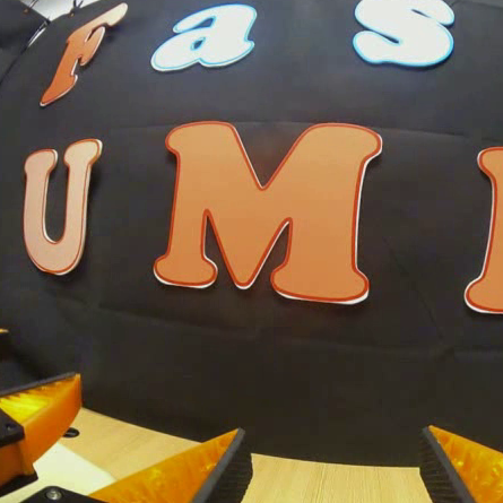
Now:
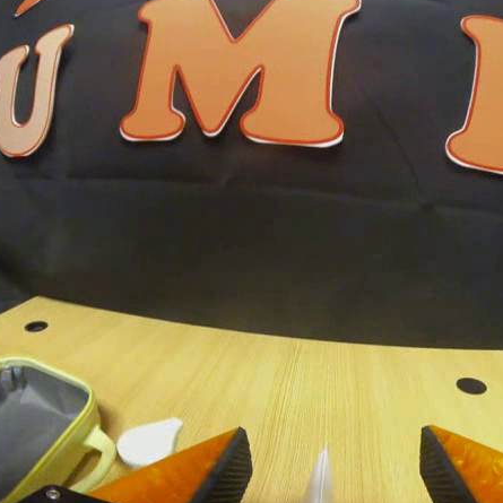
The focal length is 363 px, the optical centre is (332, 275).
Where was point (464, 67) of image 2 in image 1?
[480, 209]
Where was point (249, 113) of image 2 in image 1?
[279, 268]
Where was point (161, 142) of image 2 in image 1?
[194, 289]
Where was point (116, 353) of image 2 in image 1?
hidden
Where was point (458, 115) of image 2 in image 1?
[476, 262]
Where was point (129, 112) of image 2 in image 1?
[162, 254]
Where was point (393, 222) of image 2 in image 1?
[417, 365]
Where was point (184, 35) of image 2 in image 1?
[213, 176]
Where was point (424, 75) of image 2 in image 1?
[443, 223]
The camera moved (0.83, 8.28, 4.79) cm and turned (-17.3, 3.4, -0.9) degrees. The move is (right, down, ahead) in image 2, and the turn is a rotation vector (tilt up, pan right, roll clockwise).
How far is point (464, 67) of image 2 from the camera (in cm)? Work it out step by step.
Match in image 1: (480, 209)
Lens distortion: too large to triangulate
Estimated depth: about 41.0 cm
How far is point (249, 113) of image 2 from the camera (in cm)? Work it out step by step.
Match in image 1: (279, 268)
Lens distortion: too large to triangulate
Estimated depth: about 45.3 cm
